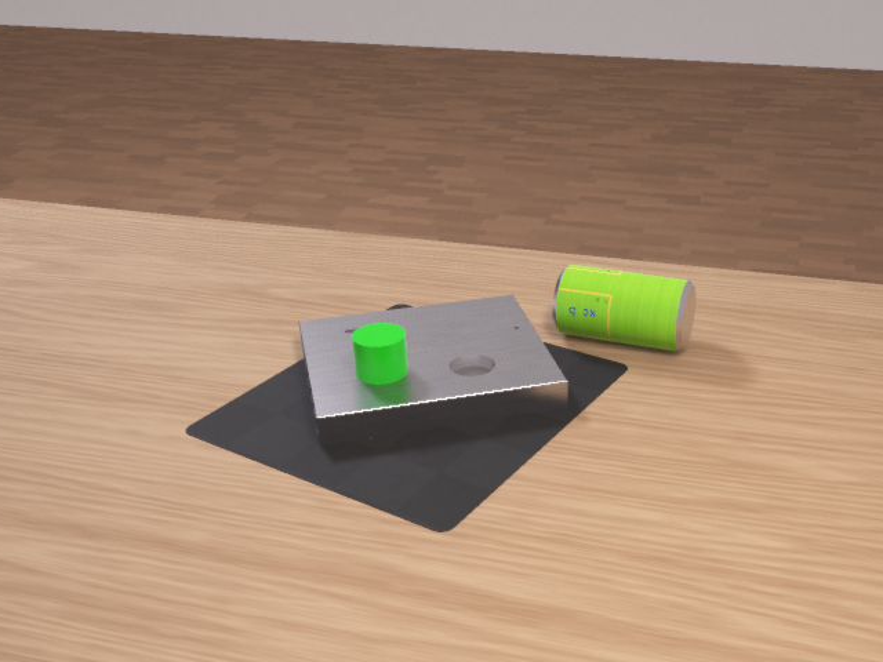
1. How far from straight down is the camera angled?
63 deg
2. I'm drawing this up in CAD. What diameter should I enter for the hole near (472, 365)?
1.5 inches
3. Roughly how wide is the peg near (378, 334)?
1.7 inches
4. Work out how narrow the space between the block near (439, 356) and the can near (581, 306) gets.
0.9 inches
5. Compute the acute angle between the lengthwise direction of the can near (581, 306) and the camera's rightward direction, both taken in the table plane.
25 deg
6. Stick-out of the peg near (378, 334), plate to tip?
1.4 inches
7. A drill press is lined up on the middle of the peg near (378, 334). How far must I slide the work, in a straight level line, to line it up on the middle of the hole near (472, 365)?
3.0 inches
